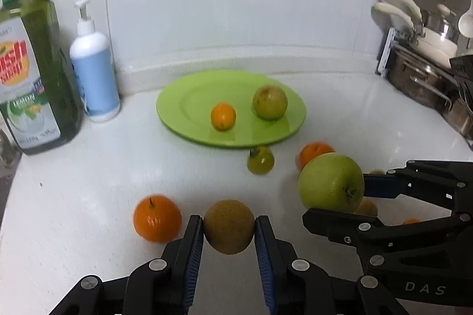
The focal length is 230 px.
compared to the green fruit at 330,182, the green plate at 184,105 is more to the left in this shot.
In this picture, the dish soap bottle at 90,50 is positioned, with respect to the green fruit at 330,182, to the left.
the dish soap bottle is the destination; in depth from the camera, the green fruit at 330,182 goes farther
toward the green tomato at 261,160, the camera-relative depth direction for the green fruit at 330,182: farther
The way the dish soap bottle must go, vertically in the frame, to land at the green tomato at 261,160 is down.
To place the green plate at 184,105 at the green tomato at 261,160, the robot would have to move it horizontally to the right in the image.
